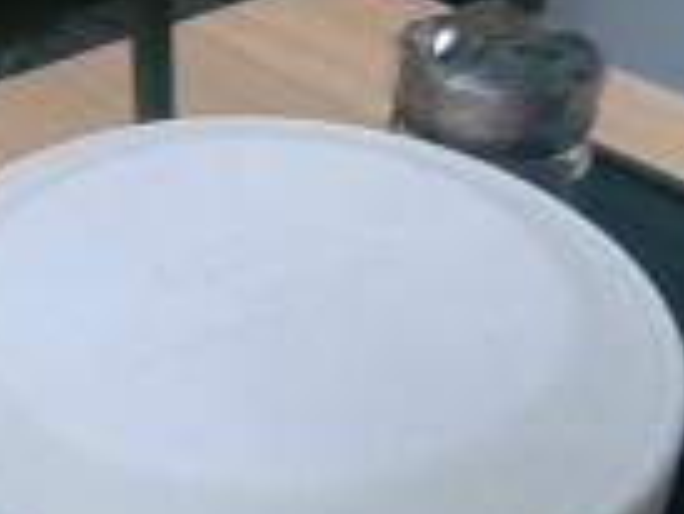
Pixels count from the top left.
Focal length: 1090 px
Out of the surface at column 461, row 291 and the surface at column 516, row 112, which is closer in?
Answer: the surface at column 461, row 291
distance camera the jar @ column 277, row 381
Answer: 6.9cm
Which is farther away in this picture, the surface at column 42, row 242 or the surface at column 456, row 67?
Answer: the surface at column 456, row 67
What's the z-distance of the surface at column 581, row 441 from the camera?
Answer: 6.9cm
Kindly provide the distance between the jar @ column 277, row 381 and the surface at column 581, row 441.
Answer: 1.9cm
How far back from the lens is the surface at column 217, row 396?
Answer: 6.7cm
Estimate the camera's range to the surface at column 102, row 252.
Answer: 7.8cm
